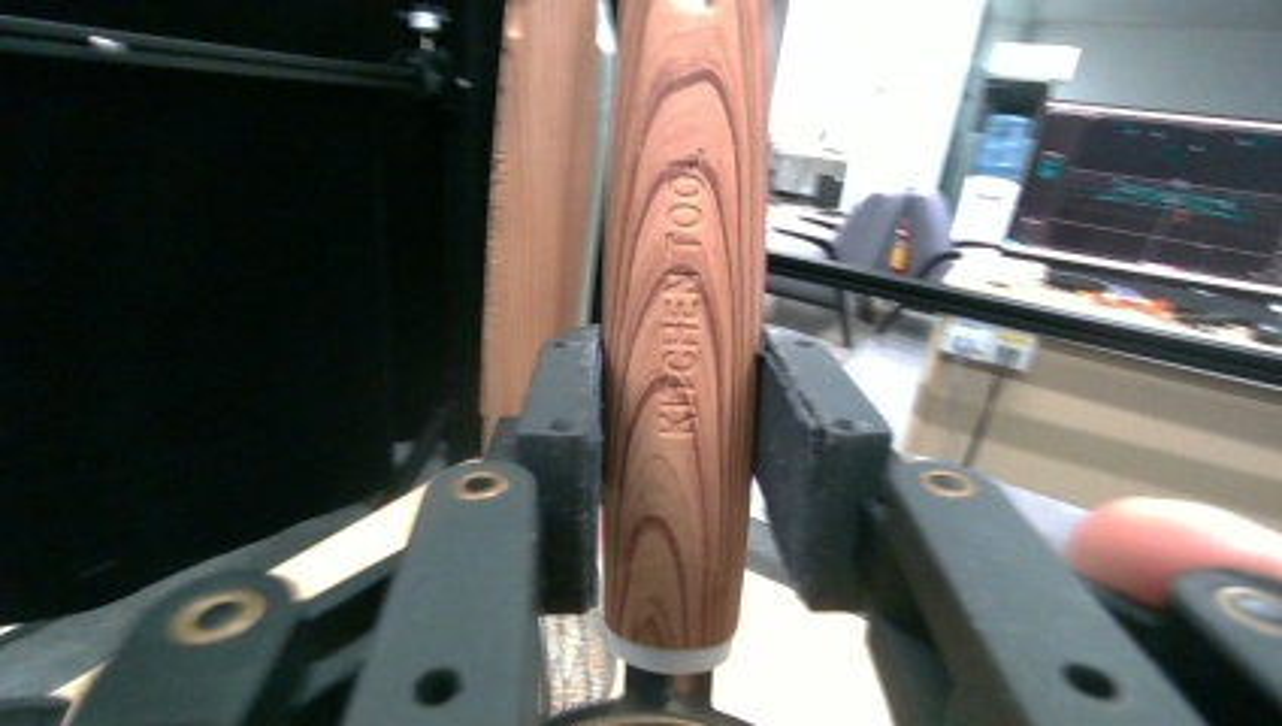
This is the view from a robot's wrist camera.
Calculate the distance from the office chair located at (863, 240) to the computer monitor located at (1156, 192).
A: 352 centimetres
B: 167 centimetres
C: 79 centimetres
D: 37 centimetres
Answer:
B
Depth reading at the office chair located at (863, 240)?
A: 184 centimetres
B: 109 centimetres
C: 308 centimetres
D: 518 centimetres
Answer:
C
